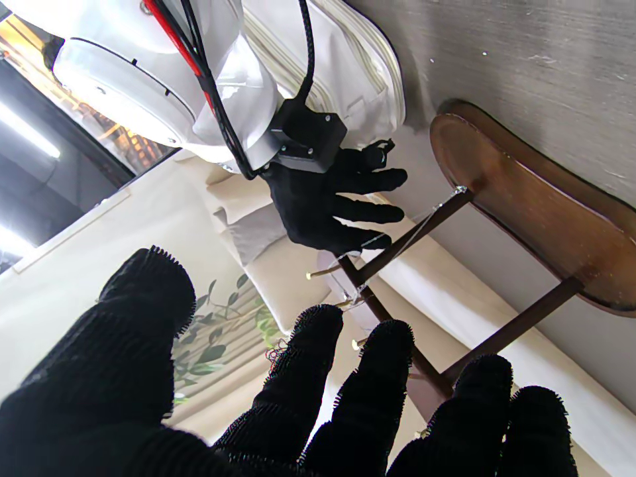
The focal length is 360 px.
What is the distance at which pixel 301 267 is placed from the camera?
633 millimetres

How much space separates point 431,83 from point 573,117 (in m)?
0.147

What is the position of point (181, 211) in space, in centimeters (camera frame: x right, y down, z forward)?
(-29.4, -5.8, 78.8)

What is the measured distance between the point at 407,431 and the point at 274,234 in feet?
1.290

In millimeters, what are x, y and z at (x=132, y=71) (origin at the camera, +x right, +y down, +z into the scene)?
(-101, -91, 202)

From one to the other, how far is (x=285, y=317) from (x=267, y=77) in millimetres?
409

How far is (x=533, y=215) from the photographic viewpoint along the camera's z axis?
0.310m

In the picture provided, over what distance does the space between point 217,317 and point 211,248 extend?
14.6 centimetres

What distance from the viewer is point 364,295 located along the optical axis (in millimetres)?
337

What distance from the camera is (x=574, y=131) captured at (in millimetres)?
219

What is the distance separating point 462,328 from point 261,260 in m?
0.356

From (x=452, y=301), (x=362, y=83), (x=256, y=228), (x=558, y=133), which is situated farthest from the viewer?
(x=256, y=228)

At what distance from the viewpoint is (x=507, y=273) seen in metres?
0.456

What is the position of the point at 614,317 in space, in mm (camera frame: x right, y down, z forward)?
(256, 68, 303)

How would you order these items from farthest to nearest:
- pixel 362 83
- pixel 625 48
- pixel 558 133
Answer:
pixel 362 83 > pixel 558 133 > pixel 625 48

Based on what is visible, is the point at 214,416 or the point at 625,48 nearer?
the point at 625,48

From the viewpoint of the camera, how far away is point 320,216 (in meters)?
0.350

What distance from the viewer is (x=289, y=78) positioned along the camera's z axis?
0.368 meters

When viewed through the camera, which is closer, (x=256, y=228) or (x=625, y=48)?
(x=625, y=48)

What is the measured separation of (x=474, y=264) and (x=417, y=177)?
159 millimetres

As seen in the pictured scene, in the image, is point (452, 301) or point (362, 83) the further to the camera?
point (452, 301)

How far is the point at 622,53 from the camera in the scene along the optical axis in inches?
6.48

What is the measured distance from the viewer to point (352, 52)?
0.351 meters
